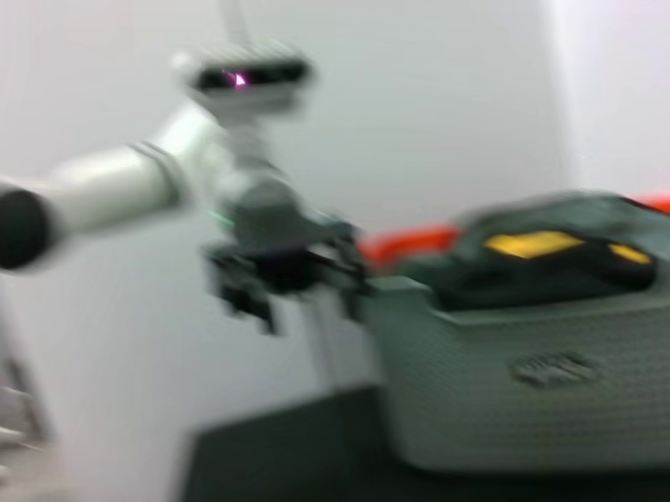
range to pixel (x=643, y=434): 0.557 m
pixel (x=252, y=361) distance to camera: 0.842 m
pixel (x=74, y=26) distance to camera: 0.762 m
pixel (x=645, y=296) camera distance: 0.526 m
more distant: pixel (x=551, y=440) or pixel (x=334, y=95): pixel (x=334, y=95)
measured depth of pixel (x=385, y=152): 0.819 m
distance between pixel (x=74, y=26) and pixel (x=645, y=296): 0.686 m
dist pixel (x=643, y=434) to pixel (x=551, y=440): 0.077 m
